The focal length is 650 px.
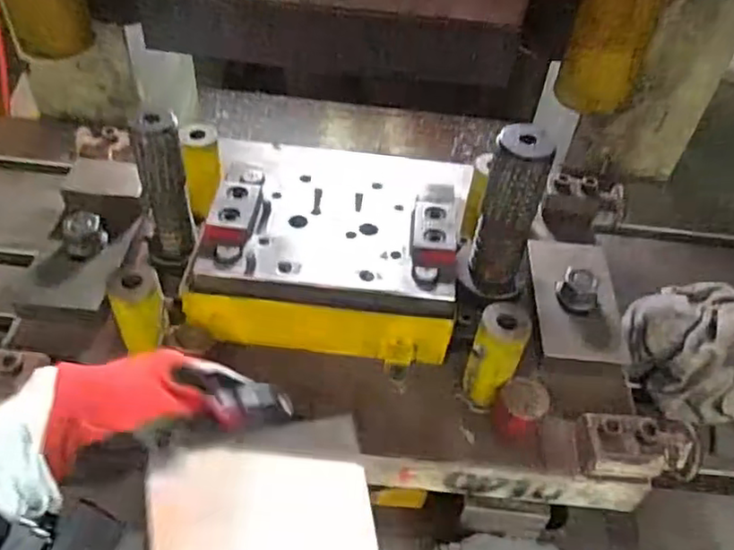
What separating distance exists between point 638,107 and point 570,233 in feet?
1.091

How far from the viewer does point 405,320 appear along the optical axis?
1.865 ft

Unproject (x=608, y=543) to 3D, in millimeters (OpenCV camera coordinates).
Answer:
(235, 262, 629)

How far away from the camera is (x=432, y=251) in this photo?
56.5 centimetres

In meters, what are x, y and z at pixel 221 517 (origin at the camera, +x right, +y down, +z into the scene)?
(-0.081, 0.136, 0.362)

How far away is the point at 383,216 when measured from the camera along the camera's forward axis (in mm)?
603

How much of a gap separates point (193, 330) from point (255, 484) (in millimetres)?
224

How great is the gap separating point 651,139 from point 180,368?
0.860m

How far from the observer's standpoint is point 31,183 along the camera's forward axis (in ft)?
3.353

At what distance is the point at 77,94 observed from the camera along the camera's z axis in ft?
3.211

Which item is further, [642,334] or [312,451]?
[642,334]

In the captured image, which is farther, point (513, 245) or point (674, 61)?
point (674, 61)

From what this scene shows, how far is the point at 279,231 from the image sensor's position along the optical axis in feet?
1.895

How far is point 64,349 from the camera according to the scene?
1.917ft

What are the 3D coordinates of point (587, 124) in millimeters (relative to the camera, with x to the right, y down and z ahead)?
(338, -231, 987)

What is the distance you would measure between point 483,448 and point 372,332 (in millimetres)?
139

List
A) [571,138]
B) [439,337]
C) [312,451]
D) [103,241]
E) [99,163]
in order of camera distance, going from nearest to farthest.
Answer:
[312,451] < [439,337] < [103,241] < [99,163] < [571,138]

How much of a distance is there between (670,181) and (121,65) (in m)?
0.860

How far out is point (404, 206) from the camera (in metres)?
0.612

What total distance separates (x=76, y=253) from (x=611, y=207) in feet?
1.887

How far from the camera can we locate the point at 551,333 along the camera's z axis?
0.606m

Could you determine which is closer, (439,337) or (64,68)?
(439,337)

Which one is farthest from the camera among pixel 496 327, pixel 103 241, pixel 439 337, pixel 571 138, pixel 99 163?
pixel 571 138
